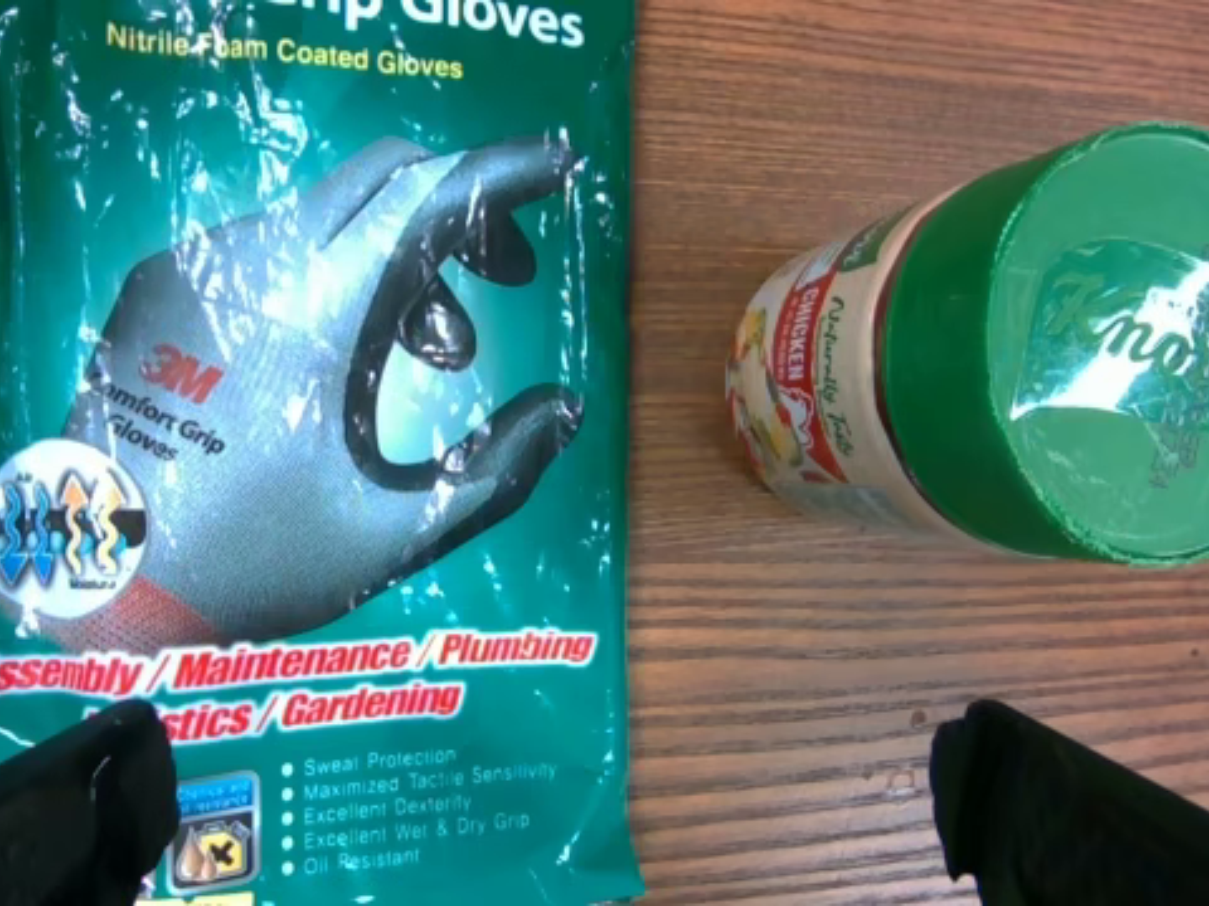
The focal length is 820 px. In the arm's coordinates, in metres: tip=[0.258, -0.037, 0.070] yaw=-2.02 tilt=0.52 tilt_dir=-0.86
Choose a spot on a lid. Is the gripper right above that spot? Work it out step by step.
Lid: pixel (1109, 335)
Where the gripper would land: (483, 626)
Error right in the picture ≈ 0.083 m
Error up in the picture ≈ 0.052 m
Picture right, in the arm's axes = (cos(yaw), sin(yaw)) = (cos(-2.02), sin(-2.02)) = (-0.434, -0.901)
Picture up, in the arm's axes = (-sin(yaw), cos(yaw)) = (0.901, -0.434)
Move = error right × picture right + error up × picture up = 0.083 × (-0.434, -0.901) + 0.052 × (0.901, -0.434) = (0.011, -0.097) m
Target = tip + move = (0.258, -0.037) + (0.011, -0.097) = (0.269, -0.134) m
Length of the move = √(0.011² + (-0.097)²) = 0.098 m
Lined up (within 0.02 m)? 0.098 ≥ 0.02, so no
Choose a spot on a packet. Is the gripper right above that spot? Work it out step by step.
Packet: pixel (280, 197)
Where the gripper would land: (483, 626)
Error right in the picture ≈ -0.039 m
Error up in the picture ≈ 0.082 m
Picture right, in the arm's axes = (cos(yaw), sin(yaw)) = (cos(-2.02), sin(-2.02)) = (-0.434, -0.901)
Picture up, in the arm's axes = (-sin(yaw), cos(yaw)) = (0.901, -0.434)
Move = error right × picture right + error up × picture up = -0.039 × (-0.434, -0.901) + 0.082 × (0.901, -0.434) = (0.091, 0.000) m
Target = tip + move = (0.258, -0.037) + (0.091, 0.000) = (0.349, -0.037) m
Length of the move = √(0.091² + 0.000²) = 0.091 m
Lined up (within 0.02 m)? 0.091 ≥ 0.02, so no
